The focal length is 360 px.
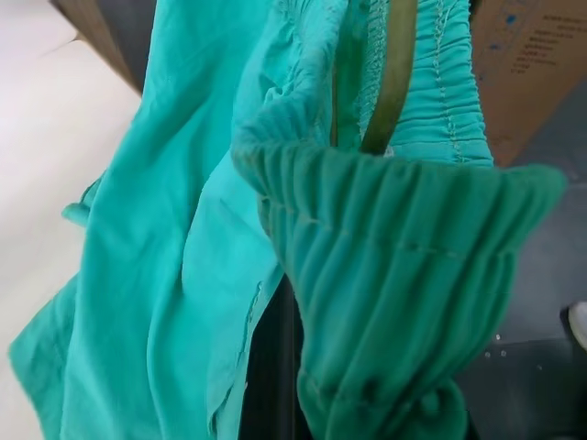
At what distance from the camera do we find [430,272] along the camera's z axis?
0.06m

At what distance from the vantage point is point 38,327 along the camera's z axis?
19.4 centimetres

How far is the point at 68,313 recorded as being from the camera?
193mm

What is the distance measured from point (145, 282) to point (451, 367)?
0.15 m

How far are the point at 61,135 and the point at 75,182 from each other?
0.07 metres

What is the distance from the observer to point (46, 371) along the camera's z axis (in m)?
0.19

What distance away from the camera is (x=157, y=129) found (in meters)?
0.18

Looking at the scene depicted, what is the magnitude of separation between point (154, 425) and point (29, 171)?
0.26m

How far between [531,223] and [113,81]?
41.0 cm

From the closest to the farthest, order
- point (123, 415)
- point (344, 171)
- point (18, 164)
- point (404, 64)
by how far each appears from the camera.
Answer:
point (344, 171)
point (404, 64)
point (123, 415)
point (18, 164)

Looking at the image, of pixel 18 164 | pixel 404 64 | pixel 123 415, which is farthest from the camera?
pixel 18 164

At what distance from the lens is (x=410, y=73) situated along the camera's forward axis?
0.10m

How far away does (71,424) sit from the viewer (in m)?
0.17

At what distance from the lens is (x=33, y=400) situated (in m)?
0.19

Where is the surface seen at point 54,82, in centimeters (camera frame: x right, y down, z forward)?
(-24.5, -14.3, 37.1)

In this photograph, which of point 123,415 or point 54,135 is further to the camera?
point 54,135

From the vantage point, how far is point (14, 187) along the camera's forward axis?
29.6cm

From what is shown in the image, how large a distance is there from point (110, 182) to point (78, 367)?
91 millimetres

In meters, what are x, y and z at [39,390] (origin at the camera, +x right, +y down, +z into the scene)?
(-0.133, 0.090, 0.189)

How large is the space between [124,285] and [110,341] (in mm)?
27

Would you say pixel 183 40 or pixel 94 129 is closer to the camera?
pixel 183 40

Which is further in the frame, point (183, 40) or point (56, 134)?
point (56, 134)

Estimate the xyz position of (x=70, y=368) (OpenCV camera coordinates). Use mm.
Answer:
(-107, 72, 174)
